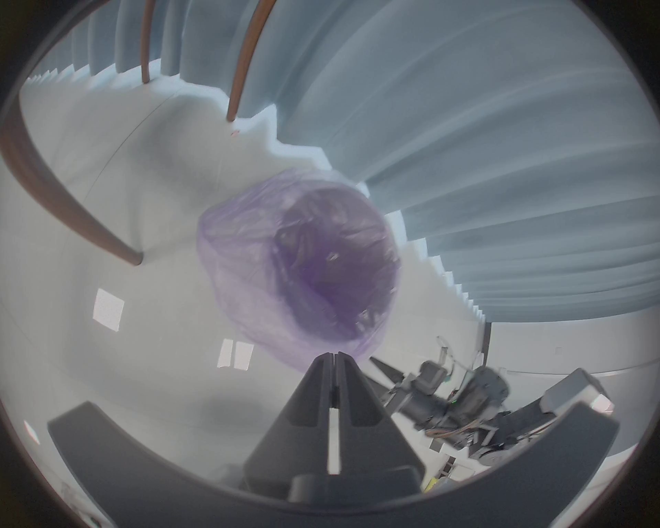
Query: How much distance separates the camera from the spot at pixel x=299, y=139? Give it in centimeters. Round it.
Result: about 43 cm
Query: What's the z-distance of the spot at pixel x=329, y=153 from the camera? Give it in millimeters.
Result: about 480 mm
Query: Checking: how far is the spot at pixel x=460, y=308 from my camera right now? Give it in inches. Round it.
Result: about 44 in
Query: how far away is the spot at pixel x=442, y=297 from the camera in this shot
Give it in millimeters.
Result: about 914 mm
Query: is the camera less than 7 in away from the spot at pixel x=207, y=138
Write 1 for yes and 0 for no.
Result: 0
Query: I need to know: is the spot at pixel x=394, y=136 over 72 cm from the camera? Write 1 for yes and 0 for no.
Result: 0
